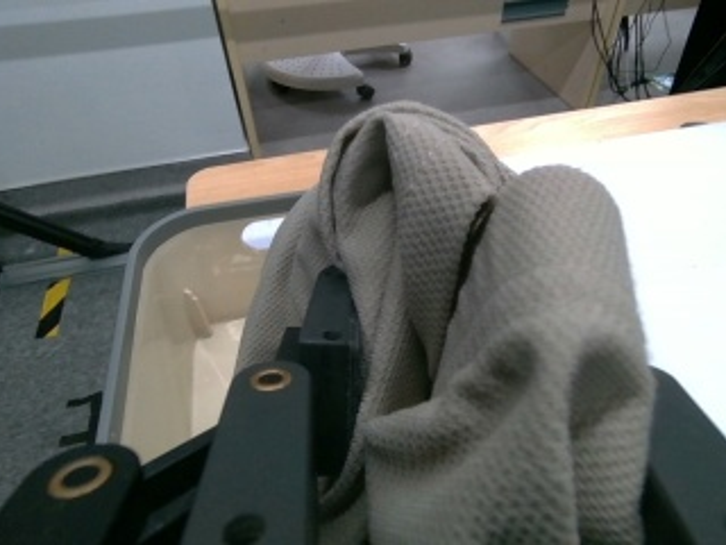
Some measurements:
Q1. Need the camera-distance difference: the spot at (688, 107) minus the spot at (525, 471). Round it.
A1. By about 20 in.

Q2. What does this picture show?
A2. A black robot gripper holds a bunched, textured grey-brown cloth near a table, with a beige plastic bin beside it.

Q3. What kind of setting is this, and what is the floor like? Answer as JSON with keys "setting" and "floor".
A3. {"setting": "indoor room like a lab or office", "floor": "grey"}

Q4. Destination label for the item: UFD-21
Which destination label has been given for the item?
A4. UFD-21

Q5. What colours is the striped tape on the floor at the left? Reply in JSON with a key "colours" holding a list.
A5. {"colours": ["yellow", "black"]}

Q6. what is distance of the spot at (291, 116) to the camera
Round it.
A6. Depth: 72 in.

